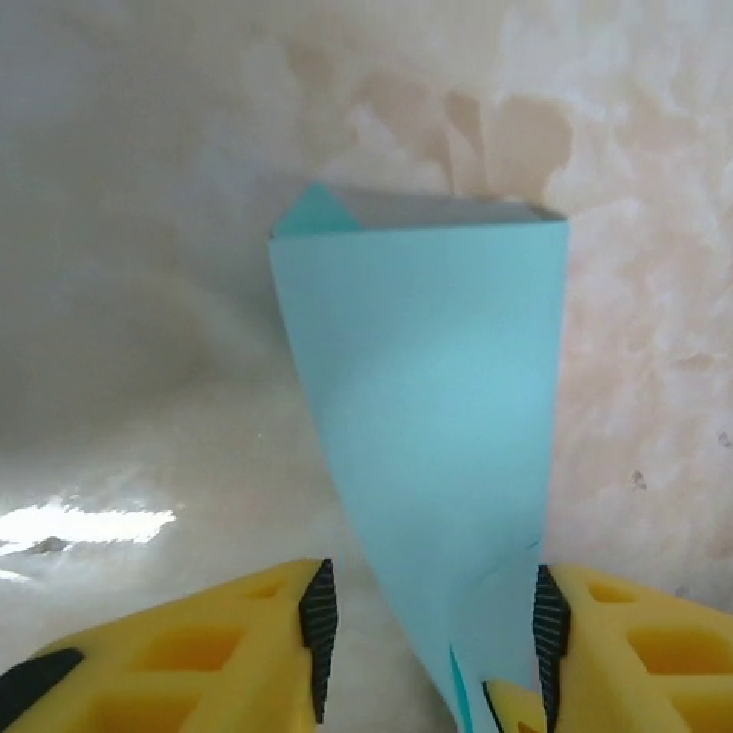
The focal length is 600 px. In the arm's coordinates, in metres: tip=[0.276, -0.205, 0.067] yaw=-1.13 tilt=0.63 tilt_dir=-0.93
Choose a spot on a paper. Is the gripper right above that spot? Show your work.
Paper: at (422, 329)
Spot straight below the gripper: (296, 459)
Gap right in the picture ≈ 0.031 m
Gap up in the picture ≈ 0.026 m
Picture right, in the arm's axes = (cos(yaw), sin(yaw)) = (cos(-1.13), sin(-1.13)) = (0.427, -0.904)
Picture up, in the arm's axes = (-sin(yaw), cos(yaw)) = (0.904, 0.427)
Move = gap right × picture right + gap up × picture up = 0.031 × (0.427, -0.904) + 0.026 × (0.904, 0.427) = (0.037, -0.017) m
Target = tip + move = (0.276, -0.205) + (0.037, -0.017) = (0.313, -0.222) m
Length of the move = √(0.037² + (-0.017)²) = 0.041 m
Lined up (within 0.02 m)? 0.041 ≥ 0.02, so no
